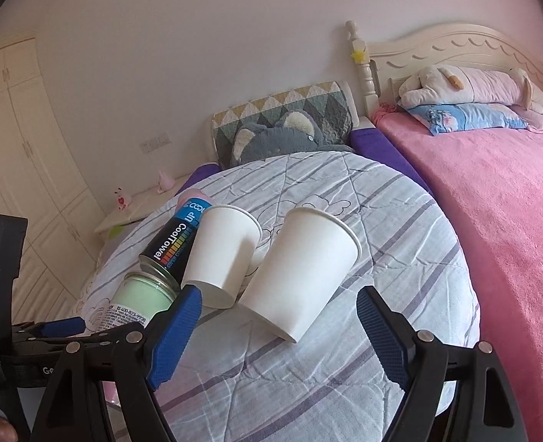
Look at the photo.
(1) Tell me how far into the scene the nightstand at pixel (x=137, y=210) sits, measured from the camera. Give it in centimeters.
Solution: It's roughly 134.6cm from the lens.
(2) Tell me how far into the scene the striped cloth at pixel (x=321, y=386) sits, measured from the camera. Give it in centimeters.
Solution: It's roughly 12.9cm from the lens.
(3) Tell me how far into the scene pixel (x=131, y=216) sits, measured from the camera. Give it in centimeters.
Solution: It's roughly 129.5cm from the lens.
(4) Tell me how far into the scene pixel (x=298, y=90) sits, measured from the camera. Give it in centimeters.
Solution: It's roughly 103.0cm from the lens.
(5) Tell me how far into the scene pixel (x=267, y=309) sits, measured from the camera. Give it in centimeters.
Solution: It's roughly 14.4cm from the lens.
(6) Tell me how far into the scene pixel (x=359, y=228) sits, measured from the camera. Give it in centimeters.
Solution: It's roughly 24.7cm from the lens.
